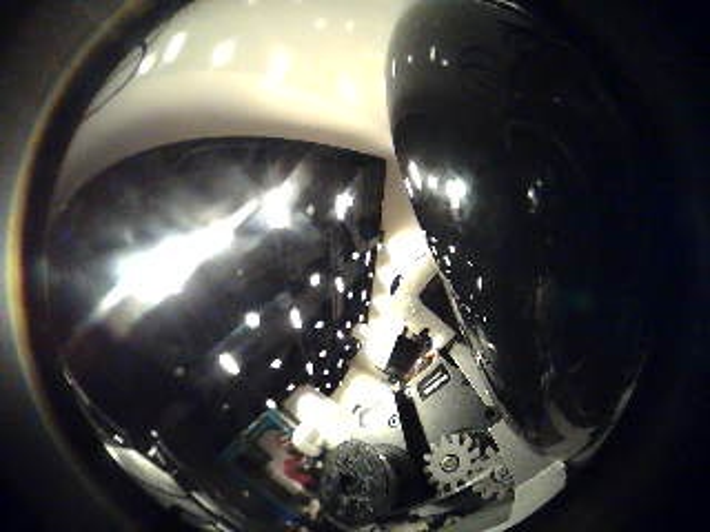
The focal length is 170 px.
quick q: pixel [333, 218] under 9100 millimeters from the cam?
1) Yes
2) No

1

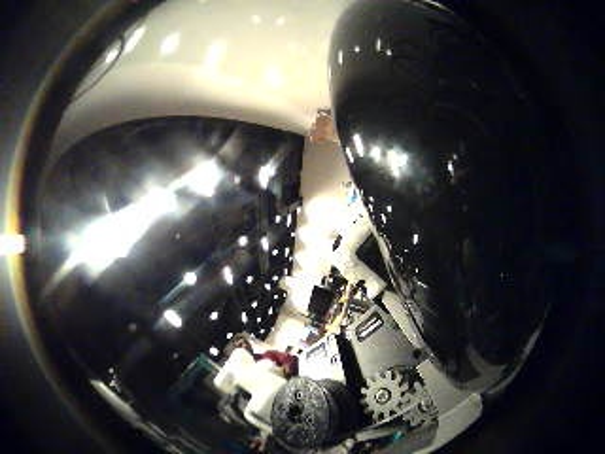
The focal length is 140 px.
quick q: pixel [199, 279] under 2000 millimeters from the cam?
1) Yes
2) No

2

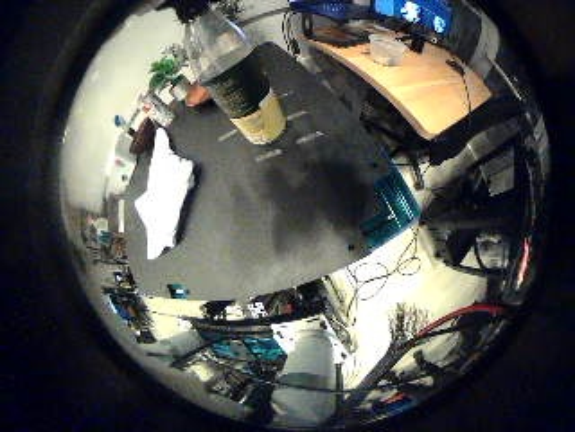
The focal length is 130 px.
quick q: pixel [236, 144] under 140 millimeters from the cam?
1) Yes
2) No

2

